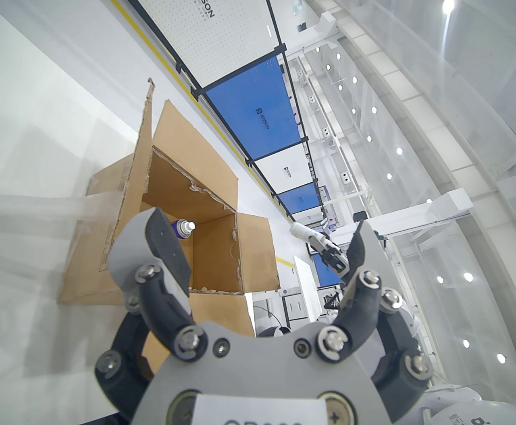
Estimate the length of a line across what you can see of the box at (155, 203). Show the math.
Real span ≈ 45.6 cm
Edge pixels: (89, 187), (271, 233)
Span in the image = √((271 − 89)² + (233 − 187)²) = 188 px
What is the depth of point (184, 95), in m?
2.081
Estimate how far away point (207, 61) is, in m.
2.007
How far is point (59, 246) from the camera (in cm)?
28.8
